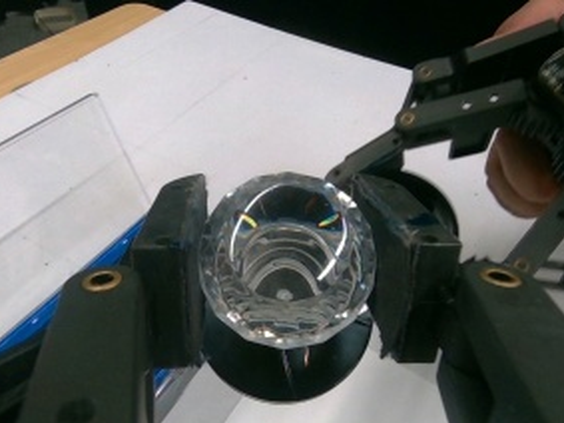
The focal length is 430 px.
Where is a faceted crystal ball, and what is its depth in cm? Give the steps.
Pixel: (287, 244)
Opposite edges: (286, 174), (286, 348)
Size in the image = 348 − 174 = 174 px
True size ≈ 3.8 cm
Distance = focal length × true size ÷ size in the image = 430 × 3.8 ÷ 174 = 9.4 cm
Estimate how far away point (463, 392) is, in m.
0.075
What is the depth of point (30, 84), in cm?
41.6
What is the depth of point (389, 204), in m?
0.097
